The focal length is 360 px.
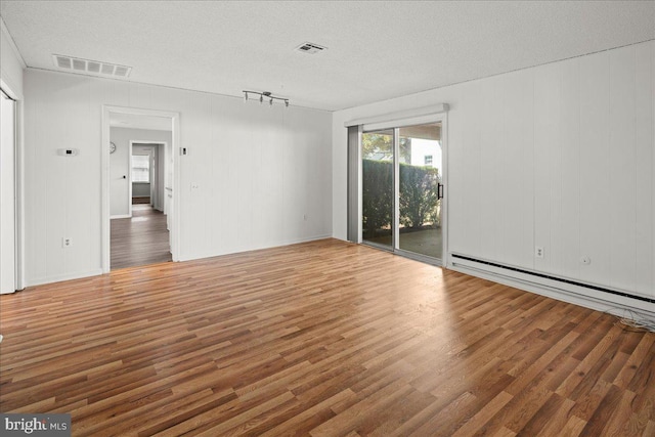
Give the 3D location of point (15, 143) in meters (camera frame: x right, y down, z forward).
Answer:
(-3.47, -0.83, 4.06)

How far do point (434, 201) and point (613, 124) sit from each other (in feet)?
7.84

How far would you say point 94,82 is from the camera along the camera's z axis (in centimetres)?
467

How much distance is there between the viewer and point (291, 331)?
10.1 ft

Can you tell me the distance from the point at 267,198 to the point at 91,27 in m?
3.70

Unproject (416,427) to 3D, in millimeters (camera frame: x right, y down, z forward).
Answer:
(461, 1088, 1901)

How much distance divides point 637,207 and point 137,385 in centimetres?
436

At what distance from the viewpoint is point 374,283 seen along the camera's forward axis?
14.5 ft

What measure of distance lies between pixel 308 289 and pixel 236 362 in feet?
5.62

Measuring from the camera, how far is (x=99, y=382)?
2312 mm

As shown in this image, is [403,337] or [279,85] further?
[279,85]

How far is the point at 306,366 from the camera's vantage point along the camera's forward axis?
8.23ft

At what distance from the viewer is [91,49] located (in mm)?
3674

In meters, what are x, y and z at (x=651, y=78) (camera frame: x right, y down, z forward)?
(2.88, -1.25, 3.24)

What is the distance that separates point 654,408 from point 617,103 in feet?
8.91

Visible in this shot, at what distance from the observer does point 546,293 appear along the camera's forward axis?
4027mm

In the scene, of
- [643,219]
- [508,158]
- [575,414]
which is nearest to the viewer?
[575,414]

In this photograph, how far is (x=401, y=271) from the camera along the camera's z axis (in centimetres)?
498

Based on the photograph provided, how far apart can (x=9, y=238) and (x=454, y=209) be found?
5382mm

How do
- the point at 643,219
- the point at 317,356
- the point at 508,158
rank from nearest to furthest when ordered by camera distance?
the point at 317,356
the point at 643,219
the point at 508,158

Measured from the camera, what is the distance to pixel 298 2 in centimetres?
265

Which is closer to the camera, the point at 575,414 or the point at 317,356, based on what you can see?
the point at 575,414

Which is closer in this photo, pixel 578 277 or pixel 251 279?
pixel 578 277
